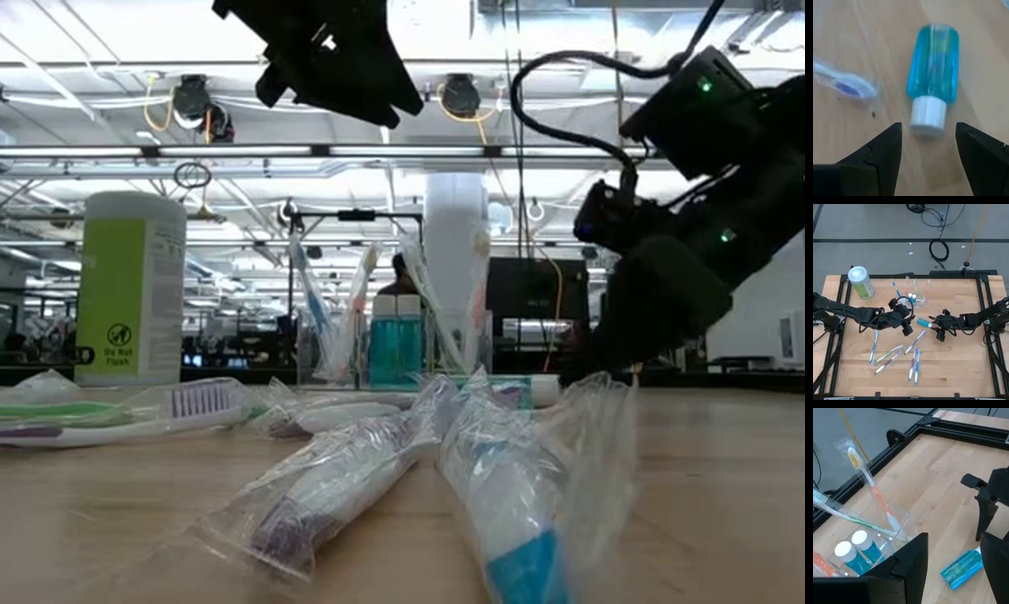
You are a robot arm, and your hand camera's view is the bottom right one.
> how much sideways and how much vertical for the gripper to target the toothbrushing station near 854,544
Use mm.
left: 122, then down: 76
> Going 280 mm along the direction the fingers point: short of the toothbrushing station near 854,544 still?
no
